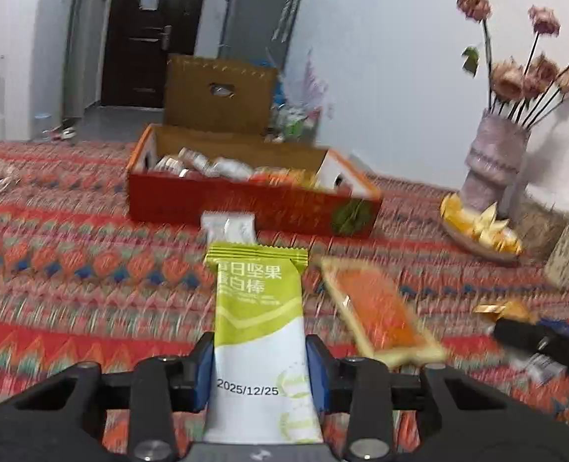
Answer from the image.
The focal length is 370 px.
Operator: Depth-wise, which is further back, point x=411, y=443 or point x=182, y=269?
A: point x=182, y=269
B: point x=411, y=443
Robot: A
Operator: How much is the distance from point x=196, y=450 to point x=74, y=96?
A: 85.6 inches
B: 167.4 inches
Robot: B
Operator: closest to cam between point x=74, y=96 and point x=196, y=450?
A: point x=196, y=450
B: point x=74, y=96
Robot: A
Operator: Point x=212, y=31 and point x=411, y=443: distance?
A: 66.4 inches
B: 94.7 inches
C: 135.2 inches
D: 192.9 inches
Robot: D
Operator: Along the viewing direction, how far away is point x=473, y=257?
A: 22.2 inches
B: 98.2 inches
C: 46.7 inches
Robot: A
